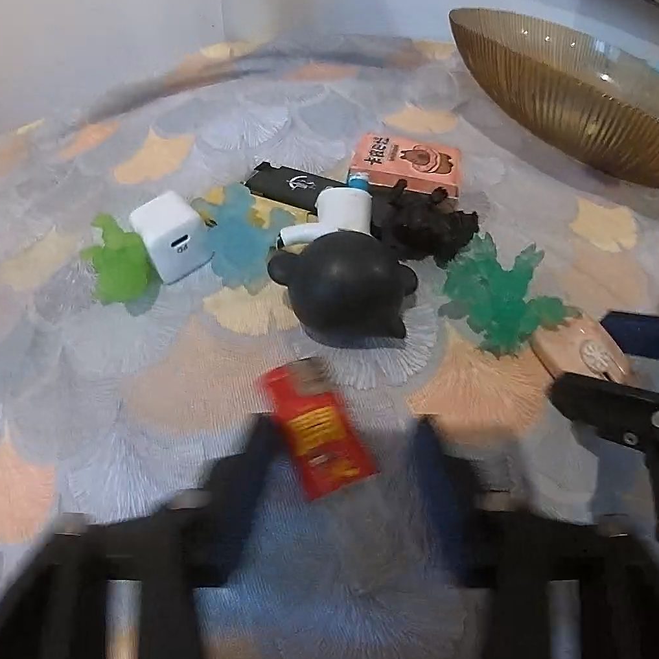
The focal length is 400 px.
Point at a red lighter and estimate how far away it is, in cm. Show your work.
Position in the image: (321, 431)
Edge pixels: (284, 439), (347, 411)
Size in pixels = √((347 - 284)² + (439 - 411)²) = 69 px
Real size ≈ 2.1 cm
Depth = focal length × real size / size in pixels = 400 × 2.1 / 69 = 12.2 cm
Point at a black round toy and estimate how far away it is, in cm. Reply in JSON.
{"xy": [345, 286], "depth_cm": 12.7}
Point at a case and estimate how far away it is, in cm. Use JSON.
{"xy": [582, 354], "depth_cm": 13.5}
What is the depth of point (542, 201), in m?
0.205
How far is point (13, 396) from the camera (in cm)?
12.9
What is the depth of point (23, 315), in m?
0.154
